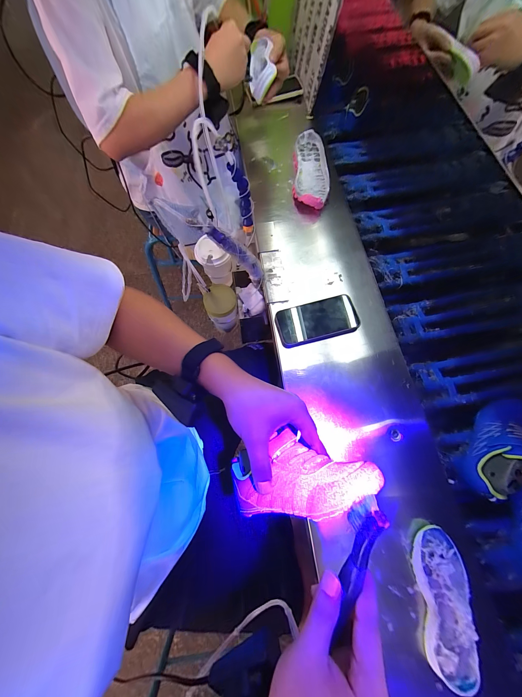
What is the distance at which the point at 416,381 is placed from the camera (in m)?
0.509

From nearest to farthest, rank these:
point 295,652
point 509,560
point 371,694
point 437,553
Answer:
1. point 371,694
2. point 295,652
3. point 437,553
4. point 509,560

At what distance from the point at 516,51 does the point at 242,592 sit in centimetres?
129.0

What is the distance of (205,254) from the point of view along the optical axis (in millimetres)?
593

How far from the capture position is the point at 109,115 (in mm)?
455

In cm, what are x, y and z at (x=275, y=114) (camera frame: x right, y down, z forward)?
(5.0, -78.5, 83.2)

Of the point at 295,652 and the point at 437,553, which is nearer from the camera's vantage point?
the point at 295,652

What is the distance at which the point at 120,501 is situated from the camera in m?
0.256

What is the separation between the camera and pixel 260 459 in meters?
0.264

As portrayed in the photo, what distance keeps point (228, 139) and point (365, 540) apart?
910 millimetres

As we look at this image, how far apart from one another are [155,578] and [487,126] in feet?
4.472

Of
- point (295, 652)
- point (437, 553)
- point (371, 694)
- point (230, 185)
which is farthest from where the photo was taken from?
point (230, 185)

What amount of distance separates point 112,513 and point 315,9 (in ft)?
3.881

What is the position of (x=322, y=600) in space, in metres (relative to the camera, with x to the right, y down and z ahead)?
(0.053, 0.217, 0.213)

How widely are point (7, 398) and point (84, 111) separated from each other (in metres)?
0.570

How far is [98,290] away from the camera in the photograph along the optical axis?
28.3 centimetres

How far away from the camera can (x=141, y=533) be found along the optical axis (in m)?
0.280

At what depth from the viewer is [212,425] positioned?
0.532 meters

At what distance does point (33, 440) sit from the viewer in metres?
0.191

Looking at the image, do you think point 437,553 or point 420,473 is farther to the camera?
point 420,473

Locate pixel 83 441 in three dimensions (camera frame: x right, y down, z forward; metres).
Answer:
(-0.165, 0.086, 0.229)

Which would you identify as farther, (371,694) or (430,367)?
(430,367)

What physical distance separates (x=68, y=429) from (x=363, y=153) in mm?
1000
